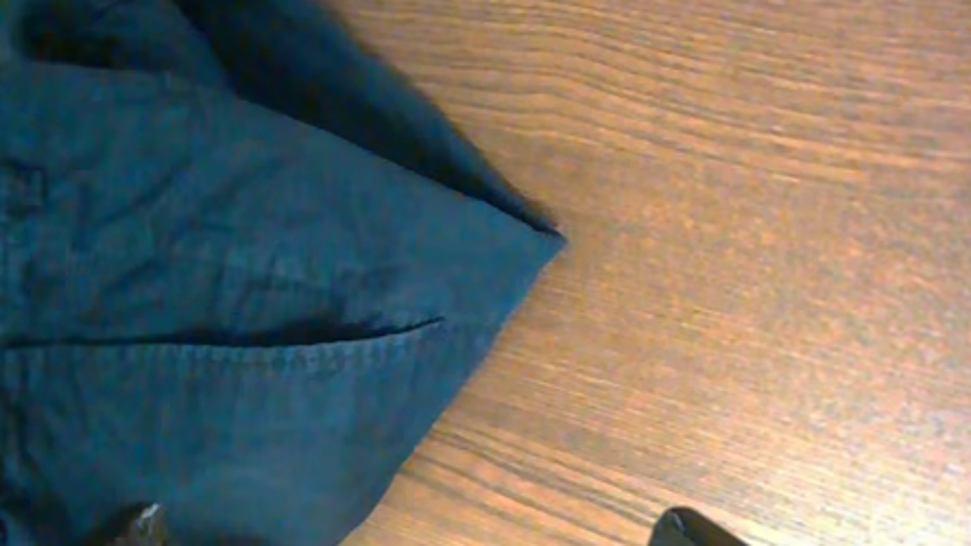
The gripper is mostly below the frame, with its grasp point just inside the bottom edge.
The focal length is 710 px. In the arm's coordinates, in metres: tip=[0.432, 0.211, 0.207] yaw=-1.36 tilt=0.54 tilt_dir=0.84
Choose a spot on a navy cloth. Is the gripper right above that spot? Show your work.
Navy cloth: pixel (204, 252)
Spot straight below the gripper: (581, 364)
Gap right in the picture ≈ -0.135 m
Gap up in the picture ≈ 0.045 m
Picture right, in the arm's axes = (cos(yaw), sin(yaw)) = (cos(-1.36), sin(-1.36)) = (0.209, -0.978)
Picture up, in the arm's axes = (-sin(yaw), cos(yaw)) = (0.978, 0.209)
Move = gap right * picture right + gap up * picture up = -0.135 * (0.209, -0.978) + 0.045 * (0.978, 0.209) = (0.016, 0.141) m
New position = tip + move = (0.432, 0.211) + (0.016, 0.141) = (0.448, 0.352) m
Distance to move = sqrt(0.016^2 + 0.141^2) = 0.142 m
Lined up (within 0.02 m)? 0.142 >= 0.02, so no
